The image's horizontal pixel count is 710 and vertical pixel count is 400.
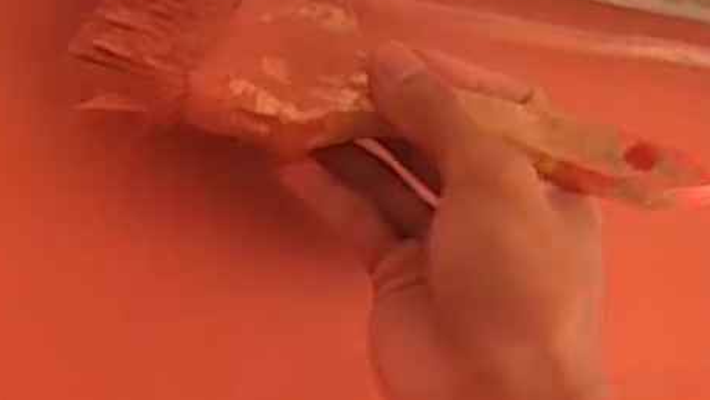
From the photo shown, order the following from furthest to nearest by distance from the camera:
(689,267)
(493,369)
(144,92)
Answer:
(689,267) → (144,92) → (493,369)

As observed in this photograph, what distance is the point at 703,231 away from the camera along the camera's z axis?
439 millimetres

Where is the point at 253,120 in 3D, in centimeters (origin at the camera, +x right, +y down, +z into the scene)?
(-3.1, -2.4, 31.5)

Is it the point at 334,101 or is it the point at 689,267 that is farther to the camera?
the point at 689,267

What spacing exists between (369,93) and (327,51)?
23 millimetres

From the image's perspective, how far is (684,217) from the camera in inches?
17.35

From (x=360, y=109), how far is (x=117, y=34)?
0.08m

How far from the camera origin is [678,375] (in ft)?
1.41

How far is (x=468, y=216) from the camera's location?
287mm

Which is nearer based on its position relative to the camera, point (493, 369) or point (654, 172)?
point (493, 369)

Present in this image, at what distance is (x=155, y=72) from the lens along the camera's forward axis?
314 millimetres

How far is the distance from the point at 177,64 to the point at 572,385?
150 mm

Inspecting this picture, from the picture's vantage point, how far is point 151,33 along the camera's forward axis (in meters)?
0.32

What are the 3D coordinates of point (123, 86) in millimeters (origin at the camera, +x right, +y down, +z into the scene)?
(-70, -35, 315)

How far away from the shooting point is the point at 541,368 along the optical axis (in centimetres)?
27.1

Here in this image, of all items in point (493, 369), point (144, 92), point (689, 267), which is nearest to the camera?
point (493, 369)

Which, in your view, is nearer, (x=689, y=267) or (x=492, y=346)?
(x=492, y=346)

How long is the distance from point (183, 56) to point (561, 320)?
0.14 m

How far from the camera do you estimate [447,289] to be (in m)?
0.29

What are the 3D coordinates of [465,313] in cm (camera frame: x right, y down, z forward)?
(3.0, 3.1, 28.1)

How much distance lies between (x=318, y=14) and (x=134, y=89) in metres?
0.07

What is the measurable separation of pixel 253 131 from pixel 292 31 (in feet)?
0.14

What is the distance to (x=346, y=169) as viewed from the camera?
33.6 cm
